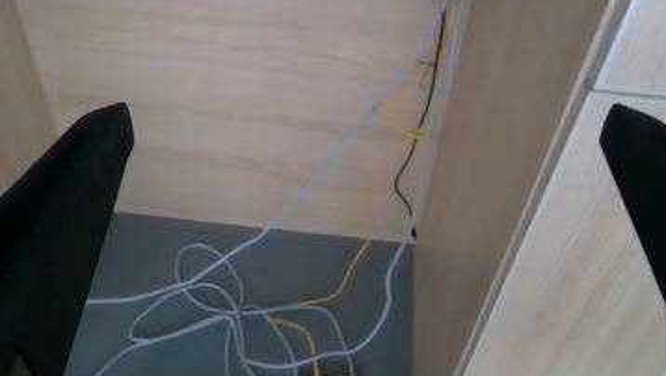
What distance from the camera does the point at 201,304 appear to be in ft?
4.01

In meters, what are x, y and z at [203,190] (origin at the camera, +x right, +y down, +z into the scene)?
(-0.265, 0.005, 1.276)

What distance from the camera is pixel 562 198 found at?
536 mm

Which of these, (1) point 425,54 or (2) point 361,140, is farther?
(2) point 361,140

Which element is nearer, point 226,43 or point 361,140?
point 226,43

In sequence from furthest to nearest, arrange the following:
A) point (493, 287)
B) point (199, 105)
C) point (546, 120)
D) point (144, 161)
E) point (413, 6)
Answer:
1. point (144, 161)
2. point (199, 105)
3. point (413, 6)
4. point (493, 287)
5. point (546, 120)

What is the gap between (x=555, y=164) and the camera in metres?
0.51

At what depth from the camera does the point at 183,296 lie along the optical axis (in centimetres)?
122.8

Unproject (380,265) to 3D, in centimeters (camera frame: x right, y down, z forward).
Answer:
(9.7, 15.6, 127.8)

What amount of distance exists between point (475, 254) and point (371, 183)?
50.1 cm

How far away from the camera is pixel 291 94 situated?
1.08 metres

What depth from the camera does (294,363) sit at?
1.15 metres

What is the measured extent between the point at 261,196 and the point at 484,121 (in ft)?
2.06

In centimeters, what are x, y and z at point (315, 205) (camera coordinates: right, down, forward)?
(-3.6, 3.6, 127.9)

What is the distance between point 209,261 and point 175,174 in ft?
0.62

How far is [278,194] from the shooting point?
4.151 ft

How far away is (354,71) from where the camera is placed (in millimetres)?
1034

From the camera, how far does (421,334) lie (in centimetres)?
109.1

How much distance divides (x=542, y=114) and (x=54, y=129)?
972 millimetres

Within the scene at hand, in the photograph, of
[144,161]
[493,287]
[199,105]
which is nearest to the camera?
[493,287]

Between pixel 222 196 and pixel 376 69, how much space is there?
0.45 metres

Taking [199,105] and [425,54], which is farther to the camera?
[199,105]

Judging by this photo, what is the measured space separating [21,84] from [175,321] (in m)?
0.51
